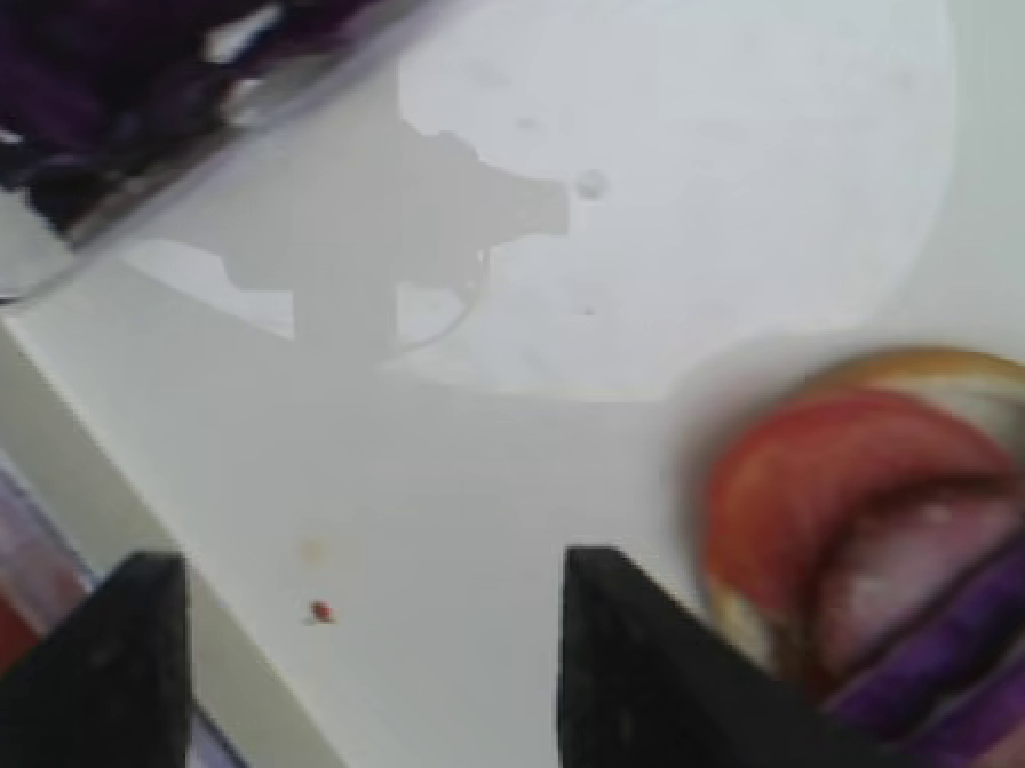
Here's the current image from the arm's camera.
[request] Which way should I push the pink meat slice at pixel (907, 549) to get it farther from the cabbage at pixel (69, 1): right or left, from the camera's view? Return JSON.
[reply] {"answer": "right"}
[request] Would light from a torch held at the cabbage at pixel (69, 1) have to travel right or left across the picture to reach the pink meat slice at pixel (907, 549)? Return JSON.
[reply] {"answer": "right"}
